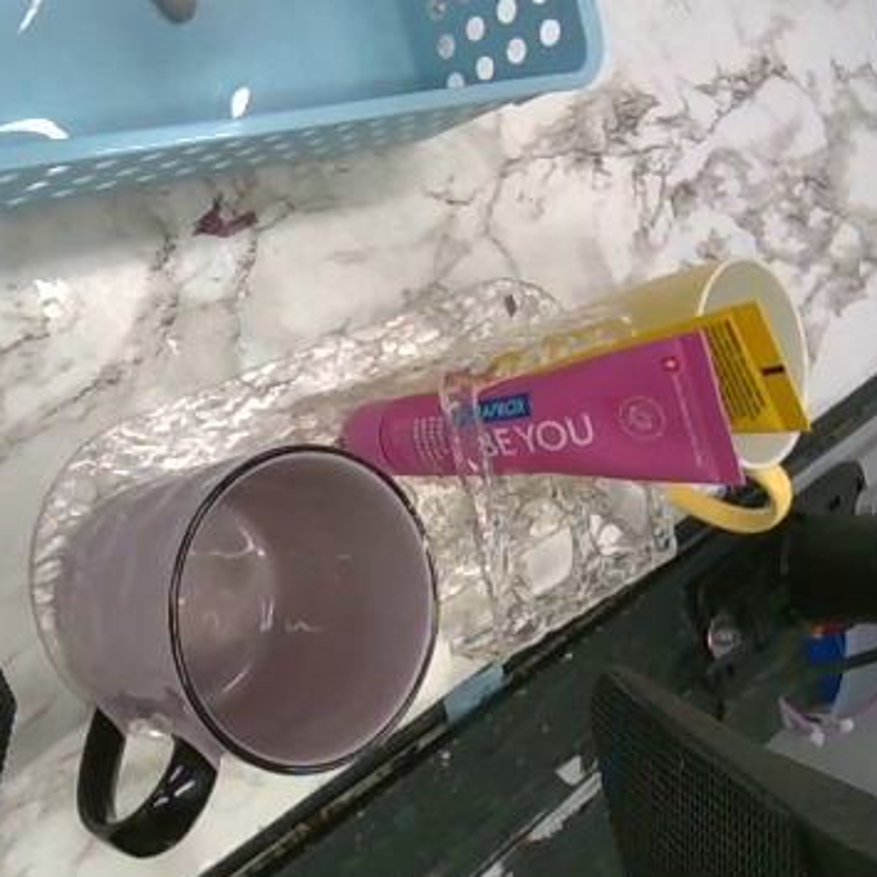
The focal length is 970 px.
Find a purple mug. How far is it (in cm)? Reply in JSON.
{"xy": [244, 603], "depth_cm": 33.8}
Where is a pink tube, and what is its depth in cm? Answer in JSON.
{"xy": [635, 412], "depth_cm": 27.7}
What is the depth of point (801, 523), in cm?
56.0
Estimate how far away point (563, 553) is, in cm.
45.7
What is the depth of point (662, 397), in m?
0.269
